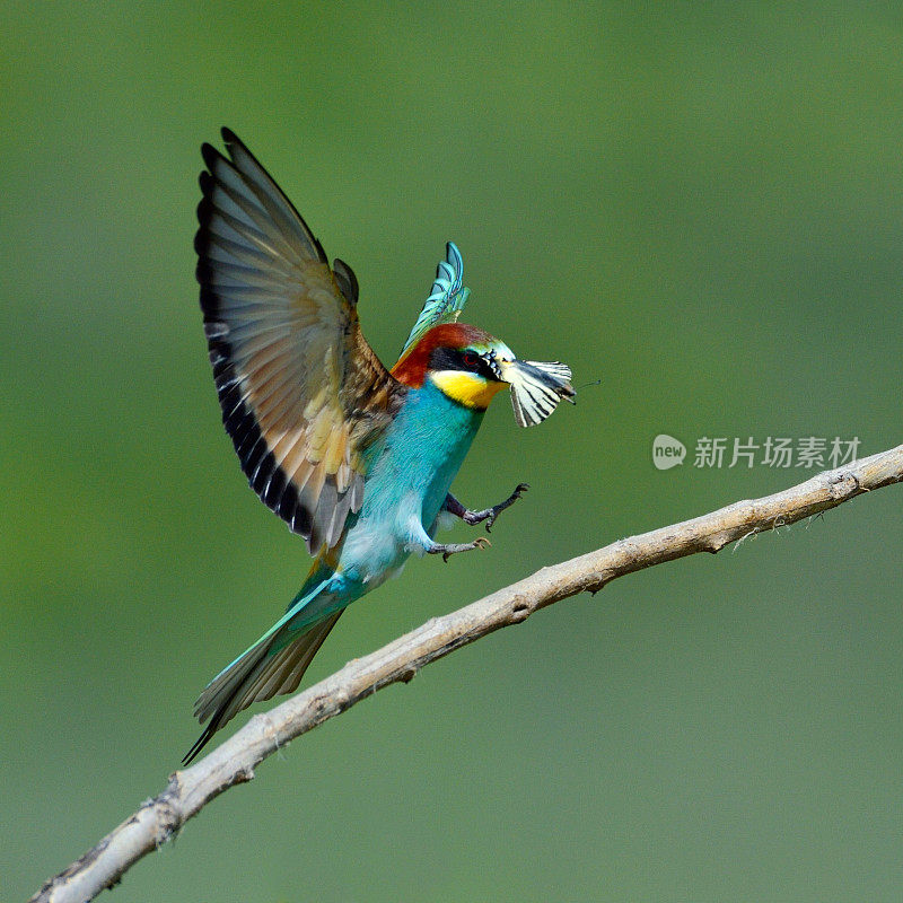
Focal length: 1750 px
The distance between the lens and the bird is 31.8 inches.
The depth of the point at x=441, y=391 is 32.9 inches.
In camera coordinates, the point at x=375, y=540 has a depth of 33.1 inches.
